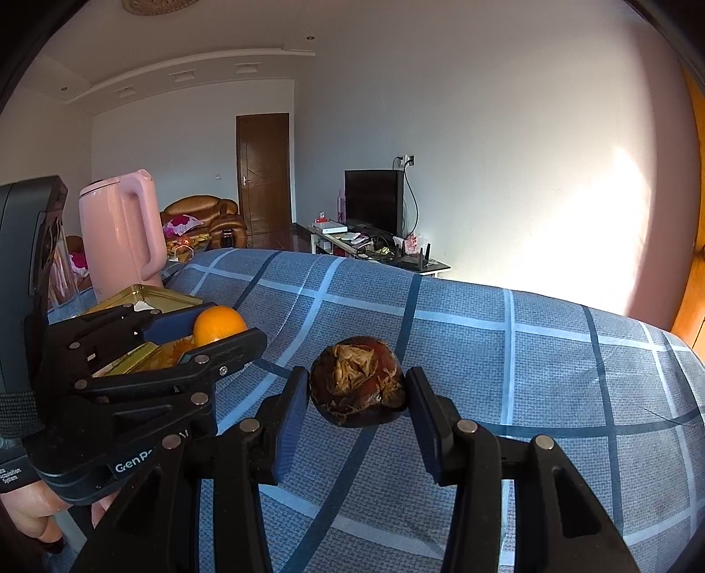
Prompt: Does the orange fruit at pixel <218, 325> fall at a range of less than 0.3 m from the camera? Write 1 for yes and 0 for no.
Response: 1

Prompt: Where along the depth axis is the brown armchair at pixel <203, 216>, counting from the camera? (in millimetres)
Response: 3195 mm

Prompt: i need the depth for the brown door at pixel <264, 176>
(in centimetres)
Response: 385.4 cm

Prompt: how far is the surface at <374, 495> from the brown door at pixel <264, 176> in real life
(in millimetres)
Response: 4546 mm

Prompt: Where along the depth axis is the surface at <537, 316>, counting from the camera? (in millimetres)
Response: 234 mm

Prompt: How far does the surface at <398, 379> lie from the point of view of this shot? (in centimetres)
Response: 11.0 cm

